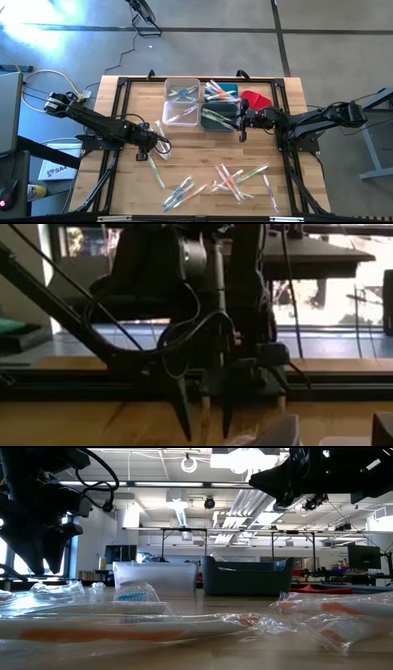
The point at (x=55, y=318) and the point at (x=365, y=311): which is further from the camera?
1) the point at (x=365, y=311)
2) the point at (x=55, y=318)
1) the point at (x=365, y=311)

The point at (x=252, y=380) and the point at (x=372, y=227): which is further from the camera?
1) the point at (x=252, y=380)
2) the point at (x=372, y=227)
2) the point at (x=372, y=227)

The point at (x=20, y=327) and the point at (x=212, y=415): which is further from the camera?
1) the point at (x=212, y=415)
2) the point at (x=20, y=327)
2) the point at (x=20, y=327)

